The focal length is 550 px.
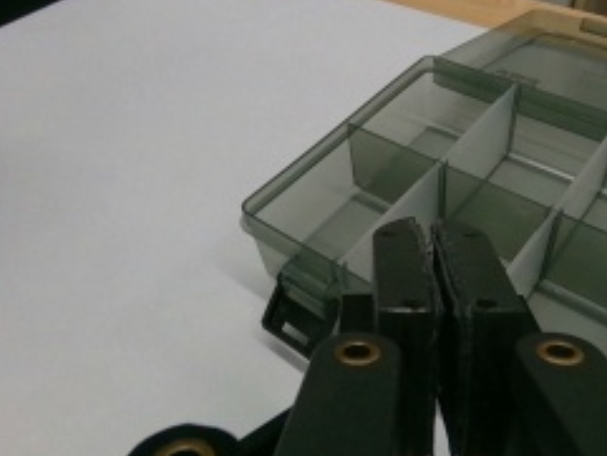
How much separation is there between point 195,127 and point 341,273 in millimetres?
176

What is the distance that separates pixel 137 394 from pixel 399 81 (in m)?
0.17

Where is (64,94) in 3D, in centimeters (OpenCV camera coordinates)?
(-14.9, -8.5, 36.9)

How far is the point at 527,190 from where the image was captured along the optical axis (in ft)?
0.81

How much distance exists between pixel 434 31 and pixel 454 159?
177 millimetres

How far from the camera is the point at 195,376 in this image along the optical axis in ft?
0.69

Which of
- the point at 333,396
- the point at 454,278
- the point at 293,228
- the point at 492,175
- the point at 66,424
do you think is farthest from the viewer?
the point at 492,175

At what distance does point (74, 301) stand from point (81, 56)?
0.22m

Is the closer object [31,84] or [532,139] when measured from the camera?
[532,139]

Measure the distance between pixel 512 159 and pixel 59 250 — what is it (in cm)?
22.1

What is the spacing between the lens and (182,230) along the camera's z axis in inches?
10.54

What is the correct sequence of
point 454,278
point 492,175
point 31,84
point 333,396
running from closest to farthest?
point 333,396 → point 454,278 → point 492,175 → point 31,84

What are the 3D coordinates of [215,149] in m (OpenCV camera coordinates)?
(-0.047, -0.042, 0.307)

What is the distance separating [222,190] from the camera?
28.3 centimetres

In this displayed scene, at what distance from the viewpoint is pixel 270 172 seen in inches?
11.27

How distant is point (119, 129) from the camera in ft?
1.10

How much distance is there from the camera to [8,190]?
0.31 meters

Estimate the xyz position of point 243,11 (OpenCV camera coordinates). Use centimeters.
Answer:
(-4.4, -16.2, 41.8)

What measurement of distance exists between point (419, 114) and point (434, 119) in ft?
0.04

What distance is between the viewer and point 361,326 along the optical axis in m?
0.08

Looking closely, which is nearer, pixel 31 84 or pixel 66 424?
pixel 66 424

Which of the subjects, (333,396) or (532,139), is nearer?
(333,396)

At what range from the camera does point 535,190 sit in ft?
0.81
